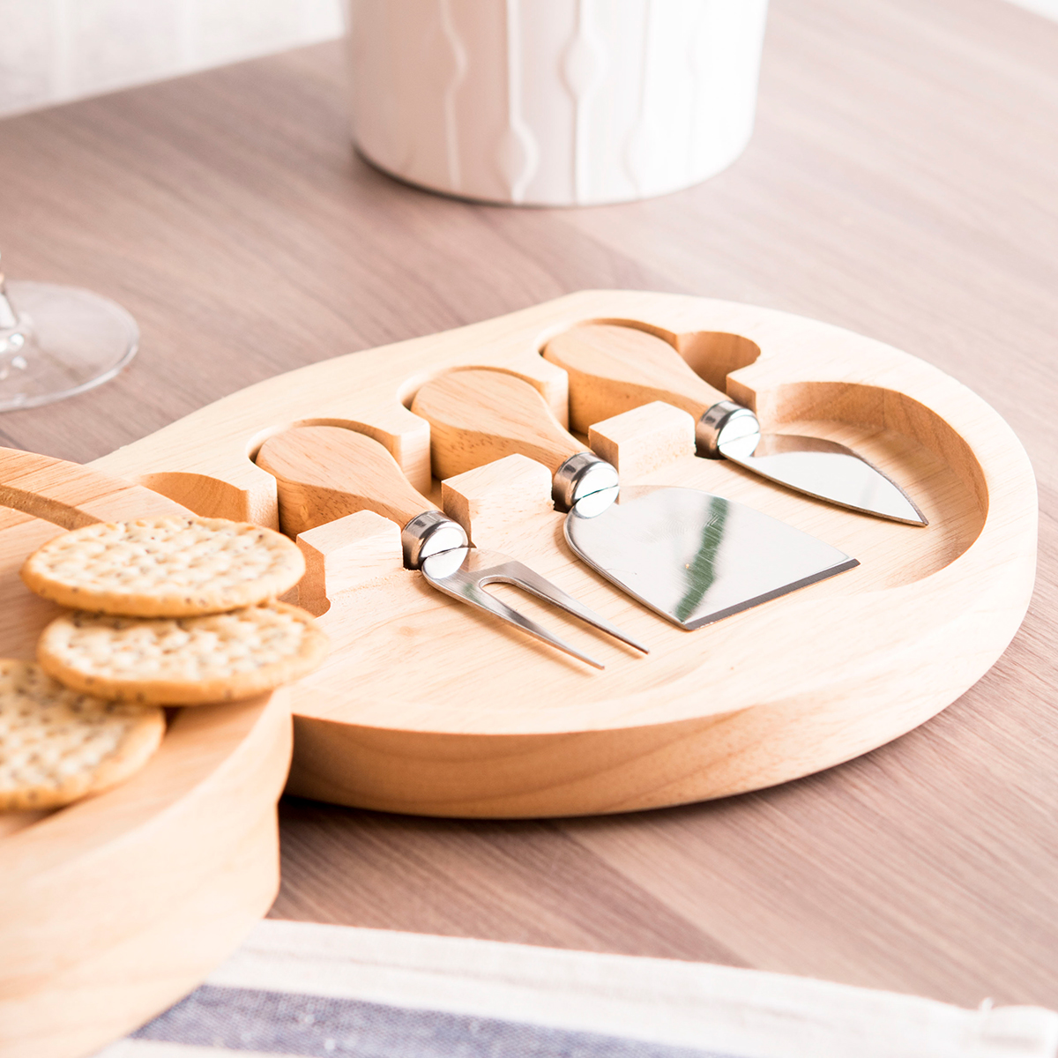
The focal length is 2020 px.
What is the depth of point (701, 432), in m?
0.57
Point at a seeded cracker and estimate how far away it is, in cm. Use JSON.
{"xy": [183, 652], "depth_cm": 43.3}
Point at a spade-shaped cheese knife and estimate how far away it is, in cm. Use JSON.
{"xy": [637, 528], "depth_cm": 52.8}
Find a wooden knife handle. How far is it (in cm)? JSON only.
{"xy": [624, 372], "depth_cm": 59.0}
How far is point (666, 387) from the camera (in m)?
0.58
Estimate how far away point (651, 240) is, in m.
0.74
